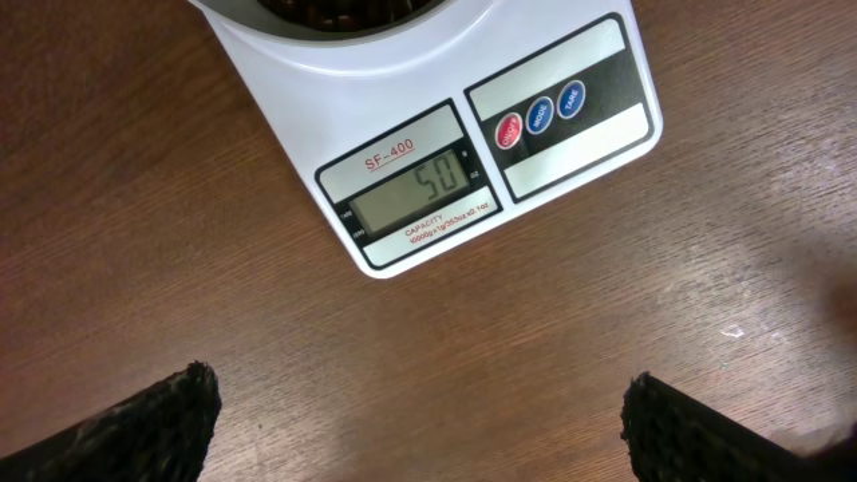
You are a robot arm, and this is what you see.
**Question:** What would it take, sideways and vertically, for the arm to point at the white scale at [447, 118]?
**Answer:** Slide 8 mm to the right and 38 mm up.

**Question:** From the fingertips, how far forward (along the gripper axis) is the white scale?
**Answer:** Roughly 118 mm.

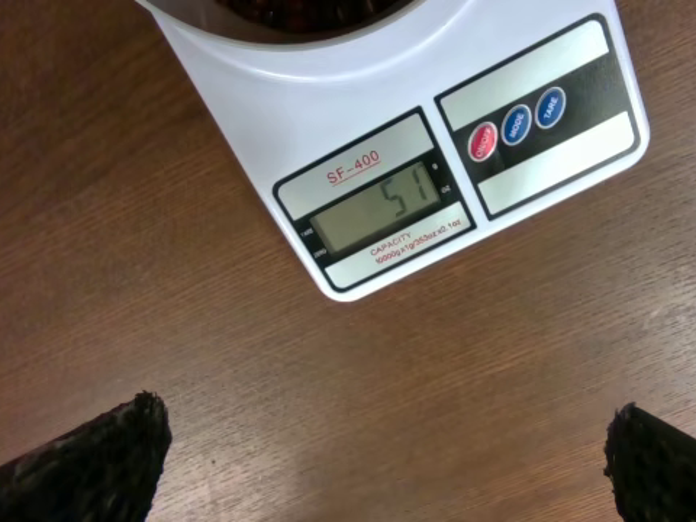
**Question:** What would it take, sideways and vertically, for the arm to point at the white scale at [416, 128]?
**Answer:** Slide 8 mm to the right and 38 mm up.

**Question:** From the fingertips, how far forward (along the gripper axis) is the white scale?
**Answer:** Roughly 118 mm.

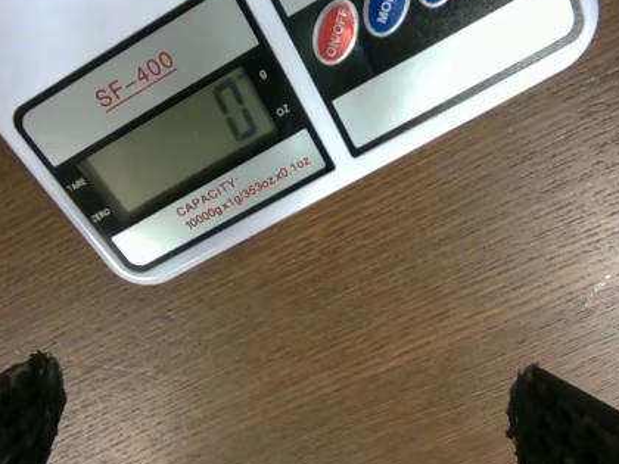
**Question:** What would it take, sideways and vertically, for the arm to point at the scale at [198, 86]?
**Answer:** Slide 25 mm to the left and 49 mm up.

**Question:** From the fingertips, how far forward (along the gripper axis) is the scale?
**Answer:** Roughly 56 mm.

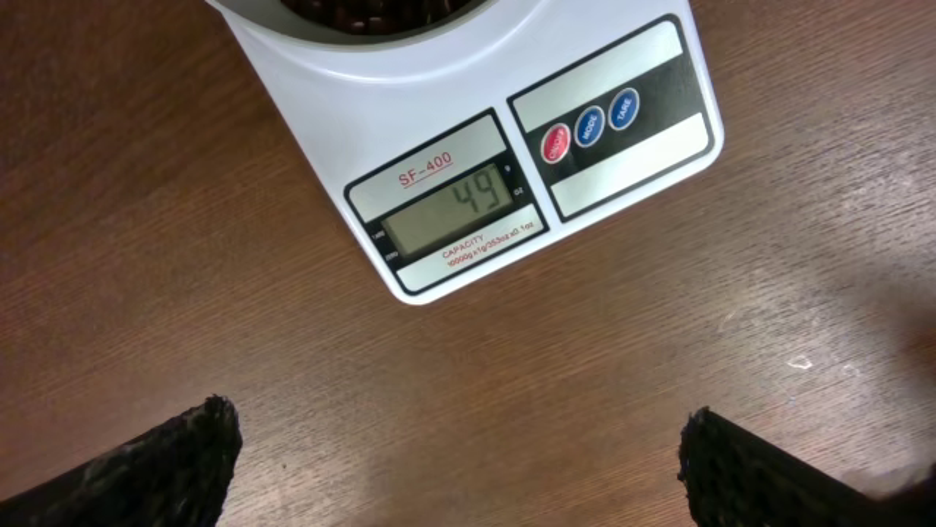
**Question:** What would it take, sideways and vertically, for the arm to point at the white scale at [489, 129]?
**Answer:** Slide 8 mm to the right and 38 mm up.

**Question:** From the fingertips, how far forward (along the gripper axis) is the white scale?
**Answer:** Roughly 118 mm.

